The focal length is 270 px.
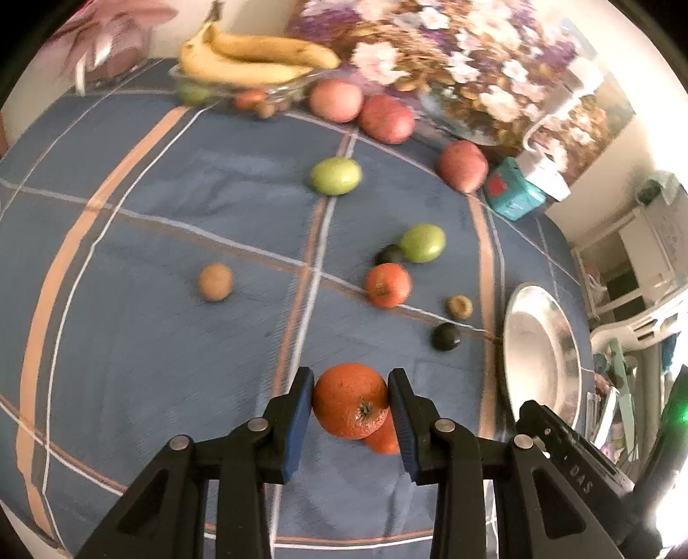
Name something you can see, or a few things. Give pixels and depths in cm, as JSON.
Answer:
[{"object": "teal box", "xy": [513, 196], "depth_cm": 36.0}, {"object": "plate", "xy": [539, 359], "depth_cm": 29.4}, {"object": "tomato", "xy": [388, 285], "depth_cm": 21.0}]

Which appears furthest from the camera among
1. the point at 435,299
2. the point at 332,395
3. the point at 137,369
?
the point at 435,299

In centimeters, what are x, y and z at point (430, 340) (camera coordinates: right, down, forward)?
(8.1, 5.6, 23.5)

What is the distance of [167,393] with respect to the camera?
0.140m

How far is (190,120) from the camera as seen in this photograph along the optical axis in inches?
9.72

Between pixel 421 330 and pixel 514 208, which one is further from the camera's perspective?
pixel 514 208

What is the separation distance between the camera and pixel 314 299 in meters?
0.210

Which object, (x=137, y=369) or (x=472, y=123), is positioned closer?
(x=137, y=369)

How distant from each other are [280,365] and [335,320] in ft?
0.185

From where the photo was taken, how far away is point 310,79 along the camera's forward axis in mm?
276

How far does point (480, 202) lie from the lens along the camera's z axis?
0.381 metres

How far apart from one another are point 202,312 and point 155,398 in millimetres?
72

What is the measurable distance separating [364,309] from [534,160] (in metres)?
0.358

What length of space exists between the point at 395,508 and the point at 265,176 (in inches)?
12.73

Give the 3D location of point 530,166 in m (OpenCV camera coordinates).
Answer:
(0.285, -0.184, 0.316)

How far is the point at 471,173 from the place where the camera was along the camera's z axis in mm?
331

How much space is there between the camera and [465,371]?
9.27 inches

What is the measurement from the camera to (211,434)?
14.0 cm
